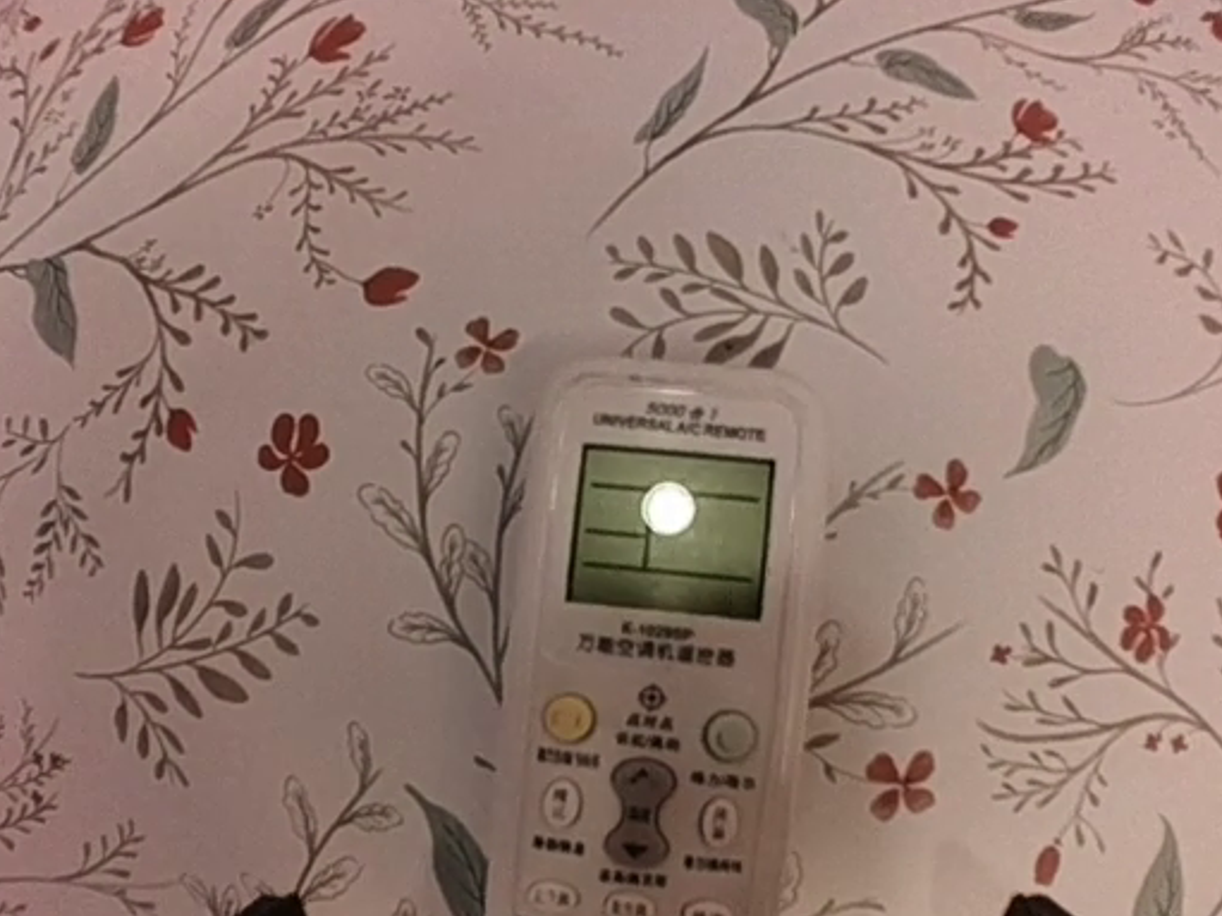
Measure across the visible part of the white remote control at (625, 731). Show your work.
Real size ≈ 4.6 cm
Edge pixels: (509, 720), (799, 749)
Size in the image = √((799 − 509)² + (749 − 720)²) = 291 px
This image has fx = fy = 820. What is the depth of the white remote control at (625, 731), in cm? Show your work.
Distance from the camera = focal length × real size ÷ size in the image = 820 × 4.6 ÷ 291 = 13.0 cm
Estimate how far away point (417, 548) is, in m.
0.153
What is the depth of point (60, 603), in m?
0.159
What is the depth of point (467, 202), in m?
0.158
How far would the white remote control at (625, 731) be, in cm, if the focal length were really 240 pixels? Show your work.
Distance from the camera = focal length × real size ÷ size in the image = 240 × 4.6 ÷ 291 = 3.8 cm
